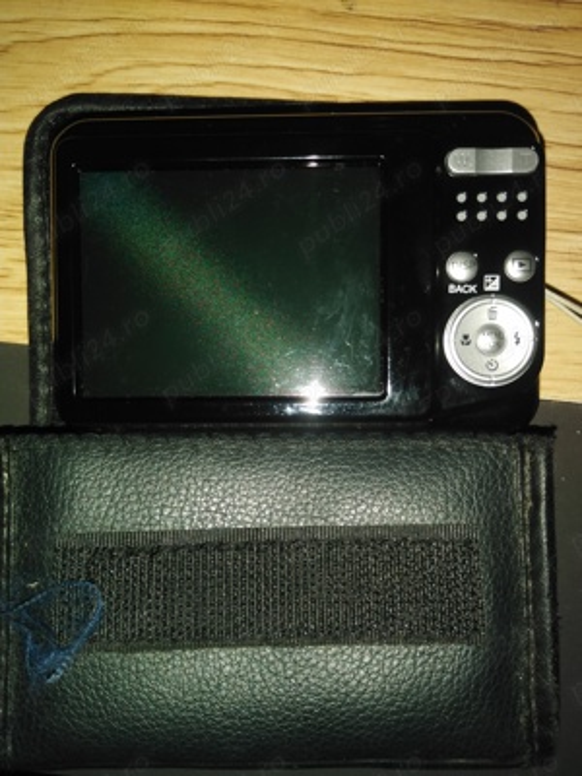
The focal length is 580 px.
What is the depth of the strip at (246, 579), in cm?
10.8
